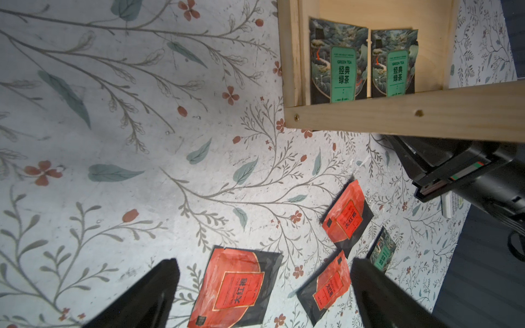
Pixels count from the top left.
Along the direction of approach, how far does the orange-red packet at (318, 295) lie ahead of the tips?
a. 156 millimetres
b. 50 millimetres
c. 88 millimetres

c

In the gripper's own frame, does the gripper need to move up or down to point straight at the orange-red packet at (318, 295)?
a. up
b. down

b

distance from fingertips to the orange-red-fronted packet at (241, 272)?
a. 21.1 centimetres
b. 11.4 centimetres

b

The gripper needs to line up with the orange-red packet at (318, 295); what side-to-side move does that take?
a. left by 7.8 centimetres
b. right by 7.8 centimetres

b

